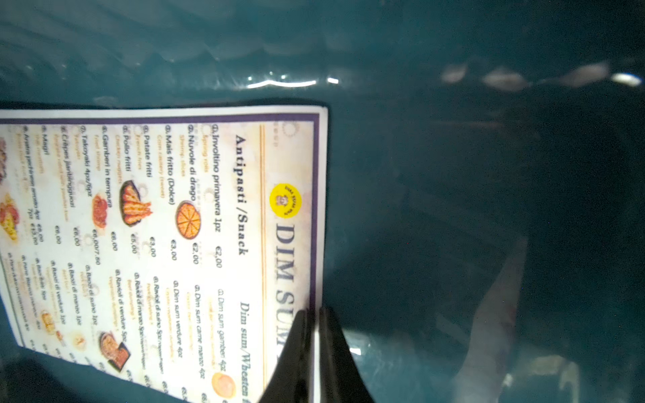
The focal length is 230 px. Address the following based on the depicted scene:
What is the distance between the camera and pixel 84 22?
0.098 meters

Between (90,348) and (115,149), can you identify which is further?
(90,348)

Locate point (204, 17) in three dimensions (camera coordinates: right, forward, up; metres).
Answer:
(-0.042, 0.086, 0.063)

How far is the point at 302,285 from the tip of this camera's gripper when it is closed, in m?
0.015

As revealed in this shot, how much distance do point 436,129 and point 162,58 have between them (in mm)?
111

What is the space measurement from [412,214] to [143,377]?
164 mm

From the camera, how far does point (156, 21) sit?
9.0 cm

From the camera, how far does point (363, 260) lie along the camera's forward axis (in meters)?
0.093

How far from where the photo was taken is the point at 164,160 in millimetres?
101

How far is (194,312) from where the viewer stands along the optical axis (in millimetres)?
110

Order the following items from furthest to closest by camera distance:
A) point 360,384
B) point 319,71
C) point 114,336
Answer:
1. point 114,336
2. point 319,71
3. point 360,384

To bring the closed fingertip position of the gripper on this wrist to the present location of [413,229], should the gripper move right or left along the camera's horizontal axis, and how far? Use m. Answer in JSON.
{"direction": "right", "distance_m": 0.037}

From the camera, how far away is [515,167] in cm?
7.5

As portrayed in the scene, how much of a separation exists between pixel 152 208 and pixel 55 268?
0.260 ft

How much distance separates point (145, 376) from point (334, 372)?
127 millimetres

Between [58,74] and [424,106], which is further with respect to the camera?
[58,74]

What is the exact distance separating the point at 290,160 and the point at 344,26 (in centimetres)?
4.6

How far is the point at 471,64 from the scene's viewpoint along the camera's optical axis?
0.072 m

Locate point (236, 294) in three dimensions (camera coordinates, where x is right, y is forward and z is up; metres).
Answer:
(-0.036, 0.104, -0.043)

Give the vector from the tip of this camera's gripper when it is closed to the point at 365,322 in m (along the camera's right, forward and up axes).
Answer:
(0.021, 0.000, 0.000)

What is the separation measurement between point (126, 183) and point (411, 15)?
13.5cm

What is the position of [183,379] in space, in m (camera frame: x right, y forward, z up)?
(-0.069, 0.119, -0.091)

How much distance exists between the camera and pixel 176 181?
10.1 cm

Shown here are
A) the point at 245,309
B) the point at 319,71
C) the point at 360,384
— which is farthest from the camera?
the point at 245,309

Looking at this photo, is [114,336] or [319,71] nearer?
[319,71]

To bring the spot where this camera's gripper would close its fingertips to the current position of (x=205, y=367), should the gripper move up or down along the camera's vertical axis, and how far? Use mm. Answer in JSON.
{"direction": "down", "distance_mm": 31}

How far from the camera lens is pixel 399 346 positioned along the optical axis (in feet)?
0.308
